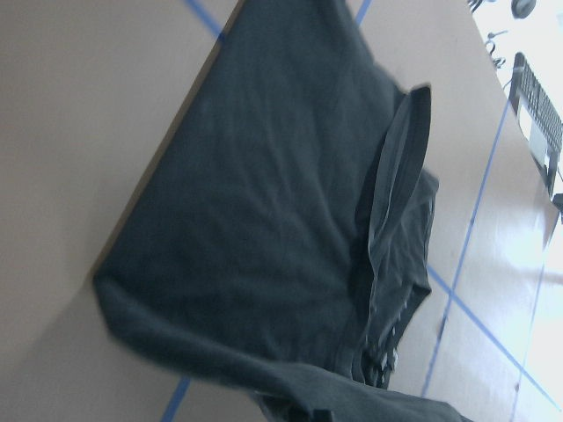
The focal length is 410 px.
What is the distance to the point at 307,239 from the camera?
41.5cm

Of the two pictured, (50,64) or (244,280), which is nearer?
(50,64)

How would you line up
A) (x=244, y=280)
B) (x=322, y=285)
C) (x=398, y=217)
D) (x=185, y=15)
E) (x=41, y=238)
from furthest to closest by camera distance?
(x=398, y=217) → (x=322, y=285) → (x=244, y=280) → (x=185, y=15) → (x=41, y=238)

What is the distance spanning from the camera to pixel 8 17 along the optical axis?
24.1cm

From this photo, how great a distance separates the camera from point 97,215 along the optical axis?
0.278 meters

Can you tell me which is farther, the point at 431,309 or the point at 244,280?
the point at 431,309

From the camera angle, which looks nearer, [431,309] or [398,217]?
[398,217]

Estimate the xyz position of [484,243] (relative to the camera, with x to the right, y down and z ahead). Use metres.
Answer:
(0.352, 0.053, 0.713)

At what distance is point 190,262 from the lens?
0.325 metres

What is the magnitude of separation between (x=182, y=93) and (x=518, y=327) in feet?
2.744

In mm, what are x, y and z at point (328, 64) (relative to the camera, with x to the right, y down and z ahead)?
(49, -157, 431)

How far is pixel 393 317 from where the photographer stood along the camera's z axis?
20.25 inches

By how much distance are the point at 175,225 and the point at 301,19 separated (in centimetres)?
24.1

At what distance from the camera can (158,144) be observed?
30.7 centimetres

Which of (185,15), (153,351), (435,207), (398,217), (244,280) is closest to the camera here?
(153,351)

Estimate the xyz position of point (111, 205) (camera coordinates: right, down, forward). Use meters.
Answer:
(-0.118, -0.006, 0.284)

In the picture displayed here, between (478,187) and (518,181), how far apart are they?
18.6cm

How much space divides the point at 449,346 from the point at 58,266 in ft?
1.877

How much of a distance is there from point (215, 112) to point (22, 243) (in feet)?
0.561

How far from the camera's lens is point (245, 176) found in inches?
14.26

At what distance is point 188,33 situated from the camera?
32.1cm

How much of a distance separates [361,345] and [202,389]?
0.687 ft

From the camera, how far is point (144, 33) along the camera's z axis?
29.7 cm
